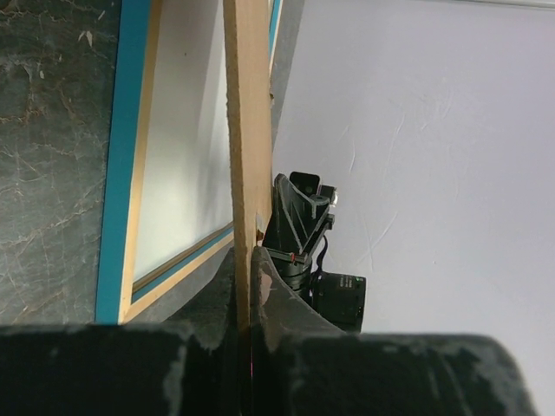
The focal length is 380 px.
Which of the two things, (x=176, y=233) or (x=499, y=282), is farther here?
(x=499, y=282)

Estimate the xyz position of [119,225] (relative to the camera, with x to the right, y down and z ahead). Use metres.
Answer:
(-0.112, 0.013, 0.258)

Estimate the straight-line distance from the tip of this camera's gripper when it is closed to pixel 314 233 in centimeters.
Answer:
27.9

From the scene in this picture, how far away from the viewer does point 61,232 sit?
219 millimetres

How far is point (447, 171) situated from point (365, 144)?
16.8cm

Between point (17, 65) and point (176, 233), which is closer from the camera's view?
point (17, 65)

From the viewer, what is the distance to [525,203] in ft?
2.46

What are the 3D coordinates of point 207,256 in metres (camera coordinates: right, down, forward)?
(-0.086, 0.059, 0.453)

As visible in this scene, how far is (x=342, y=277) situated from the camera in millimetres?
450

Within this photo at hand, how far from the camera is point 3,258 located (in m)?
0.18

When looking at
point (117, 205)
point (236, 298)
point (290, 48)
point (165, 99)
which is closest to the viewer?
point (236, 298)

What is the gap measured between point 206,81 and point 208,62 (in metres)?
0.02

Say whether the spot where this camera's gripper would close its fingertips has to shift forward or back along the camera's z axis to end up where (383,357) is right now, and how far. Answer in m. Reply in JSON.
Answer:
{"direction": "back", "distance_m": 0.115}

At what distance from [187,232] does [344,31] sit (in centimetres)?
60.3

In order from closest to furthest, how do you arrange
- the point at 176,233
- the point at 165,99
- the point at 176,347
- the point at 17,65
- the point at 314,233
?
the point at 176,347 < the point at 17,65 < the point at 165,99 < the point at 176,233 < the point at 314,233

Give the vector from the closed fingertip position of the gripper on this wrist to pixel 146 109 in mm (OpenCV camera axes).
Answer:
(-77, -86, 101)

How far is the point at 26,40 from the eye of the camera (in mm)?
169

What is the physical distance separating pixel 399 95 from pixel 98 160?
26.98 inches

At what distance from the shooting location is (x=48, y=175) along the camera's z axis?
201mm

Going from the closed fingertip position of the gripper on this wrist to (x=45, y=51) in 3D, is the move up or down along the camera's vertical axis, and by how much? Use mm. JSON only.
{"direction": "up", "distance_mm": 99}

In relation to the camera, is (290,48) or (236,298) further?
(290,48)

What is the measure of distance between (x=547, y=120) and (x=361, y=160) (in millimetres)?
348

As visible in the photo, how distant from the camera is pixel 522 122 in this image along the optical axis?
0.75 meters

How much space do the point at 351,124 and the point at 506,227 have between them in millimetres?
362

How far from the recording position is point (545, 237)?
0.75 meters

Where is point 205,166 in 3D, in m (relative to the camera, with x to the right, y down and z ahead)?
(-0.084, -0.047, 0.425)

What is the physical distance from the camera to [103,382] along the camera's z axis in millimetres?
30
